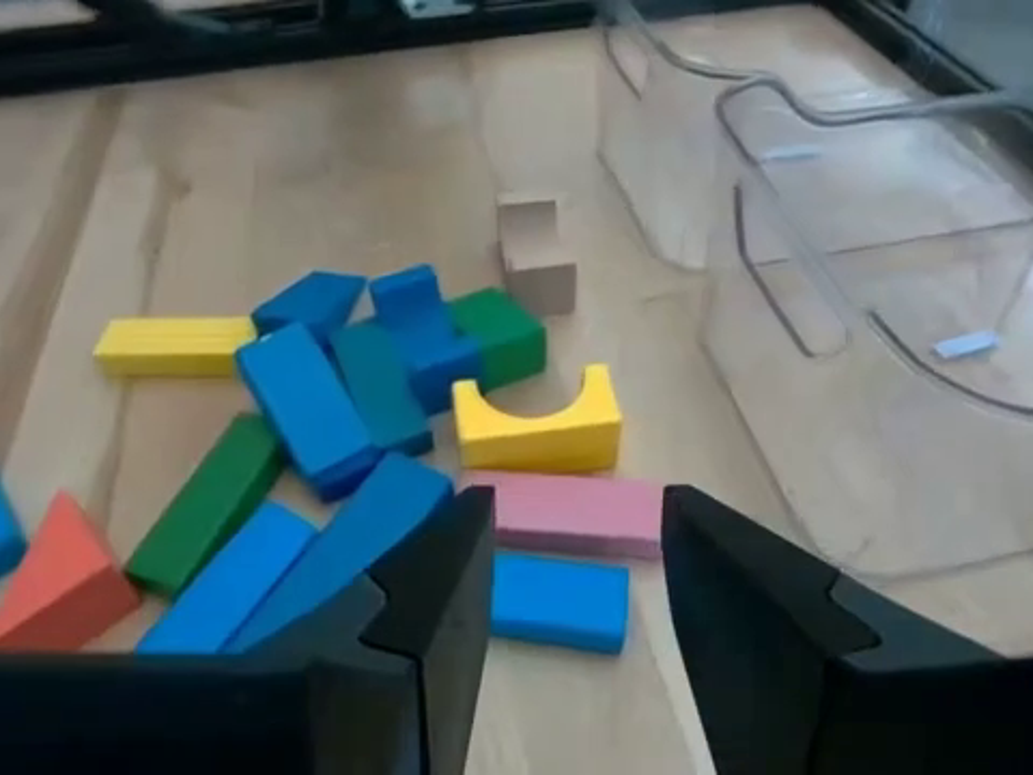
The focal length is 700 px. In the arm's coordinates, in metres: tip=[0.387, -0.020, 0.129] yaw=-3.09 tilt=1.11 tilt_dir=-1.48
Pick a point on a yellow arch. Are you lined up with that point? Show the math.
Yellow arch: at (534, 429)
Spot straight below the gripper: (586, 762)
Gap right in the picture ≈ -0.012 m
Gap up in the picture ≈ 0.103 m
Picture right, in the arm's axes = (cos(yaw), sin(yaw)) = (cos(-3.09), sin(-3.09)) = (-0.999, -0.052)
Picture up, in the arm's axes = (-sin(yaw), cos(yaw)) = (0.052, -0.999)
Move = gap right × picture right + gap up × picture up = -0.012 × (-0.999, -0.052) + 0.103 × (0.052, -0.999) = (0.017, -0.102) m
New position = tip + move = (0.387, -0.020) + (0.017, -0.102) = (0.404, -0.122) m
Length of the move = √(0.017² + (-0.102)²) = 0.103 m
Lined up (within 0.02 m)? 0.103 ≥ 0.02, so no
